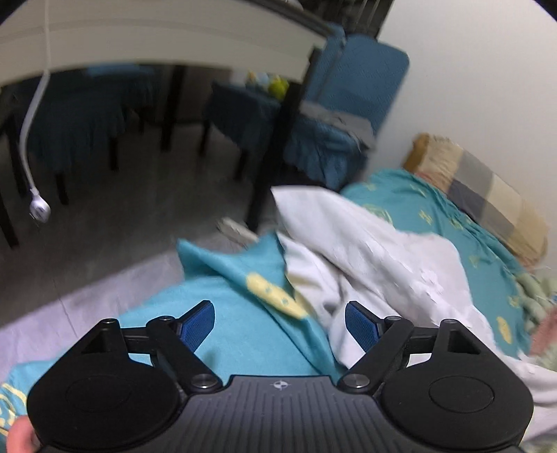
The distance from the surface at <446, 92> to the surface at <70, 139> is 63.6 inches.
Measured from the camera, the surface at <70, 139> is 25.5 inches away.
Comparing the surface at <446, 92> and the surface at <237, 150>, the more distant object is the surface at <237, 150>.
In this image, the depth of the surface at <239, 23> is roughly 14.8 inches.
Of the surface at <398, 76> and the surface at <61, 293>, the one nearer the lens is the surface at <61, 293>.
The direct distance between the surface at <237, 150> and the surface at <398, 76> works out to 40.4 inches.
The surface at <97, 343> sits 2.9 inches from the camera.
